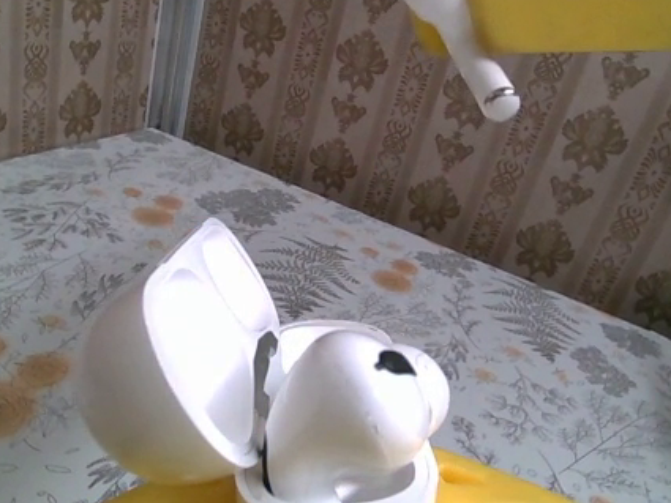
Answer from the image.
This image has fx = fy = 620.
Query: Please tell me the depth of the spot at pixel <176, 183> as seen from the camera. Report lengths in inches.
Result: Its depth is about 26.5 inches.
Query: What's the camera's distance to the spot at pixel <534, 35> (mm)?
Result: Around 96 millimeters.
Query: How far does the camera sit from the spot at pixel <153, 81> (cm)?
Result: I'd estimate 83.9 centimeters.
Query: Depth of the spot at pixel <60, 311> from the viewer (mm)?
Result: Approximately 426 millimeters.
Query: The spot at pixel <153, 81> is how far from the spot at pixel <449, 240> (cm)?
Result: I'd say 45.4 centimeters.
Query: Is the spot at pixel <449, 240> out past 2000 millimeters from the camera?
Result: no
